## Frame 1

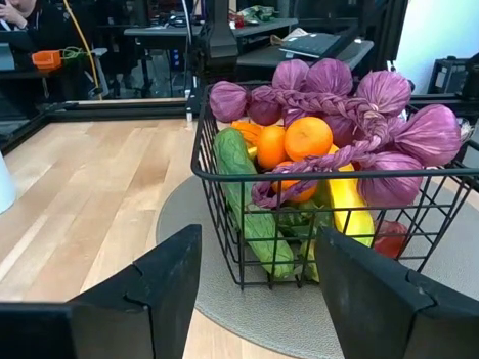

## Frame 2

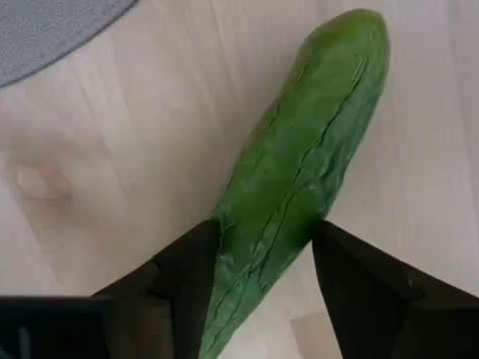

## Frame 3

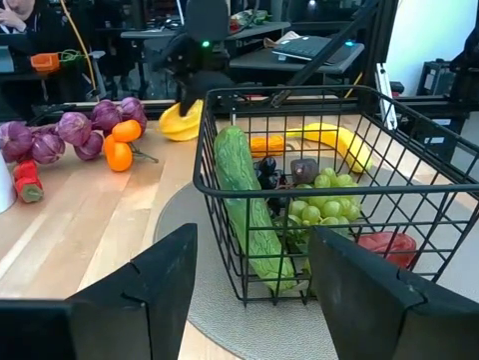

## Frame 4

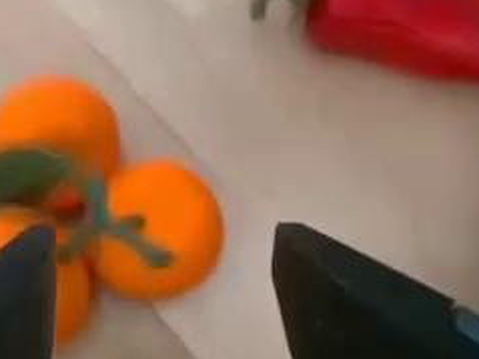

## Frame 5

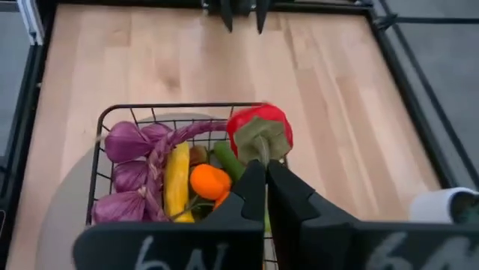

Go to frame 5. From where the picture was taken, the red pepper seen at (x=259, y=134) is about 4.7 in away.
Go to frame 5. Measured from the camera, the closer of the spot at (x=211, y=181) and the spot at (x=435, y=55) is the spot at (x=211, y=181).
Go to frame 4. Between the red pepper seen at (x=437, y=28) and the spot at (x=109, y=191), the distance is 5.0 in.
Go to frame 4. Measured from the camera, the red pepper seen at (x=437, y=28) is 9.3 in away.
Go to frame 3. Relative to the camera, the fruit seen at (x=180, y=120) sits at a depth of 22.6 in.
